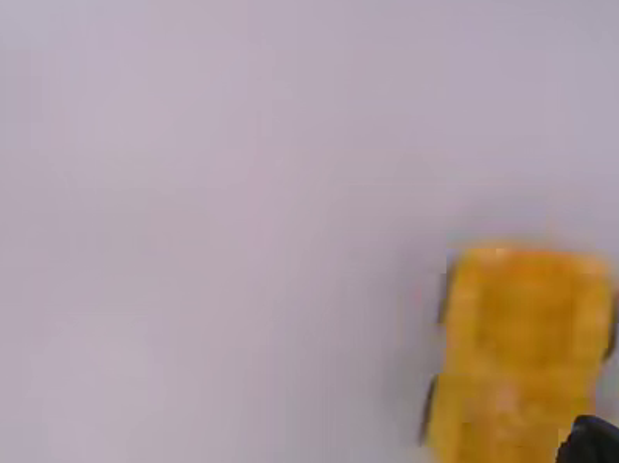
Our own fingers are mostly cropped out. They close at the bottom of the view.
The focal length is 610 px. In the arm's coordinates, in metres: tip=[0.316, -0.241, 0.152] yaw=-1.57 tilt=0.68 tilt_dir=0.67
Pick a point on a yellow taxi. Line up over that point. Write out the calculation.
Yellow taxi: at (521, 364)
Going straight down, the gripper lands at: (445, 341)
Error right in the picture ≈ 0.027 m
Error up in the picture ≈ -0.007 m
Picture right, in the arm's axes = (cos(yaw), sin(yaw)) = (cos(-1.57), sin(-1.57)) = (0.001, -1.000)
Picture up, in the arm's axes = (-sin(yaw), cos(yaw)) = (1.000, 0.001)
Move = error right × picture right + error up × picture up = 0.027 × (0.001, -1.000) + (-0.007) × (1.000, 0.001) = (-0.007, -0.027) m
Target = tip + move = (0.316, -0.241) + (-0.007, -0.027) = (0.309, -0.268) m
Length of the move = √((-0.007)² + (-0.027)²) = 0.028 m
Lined up before moving (within 0.02 m)? 0.028 ≥ 0.02, so no
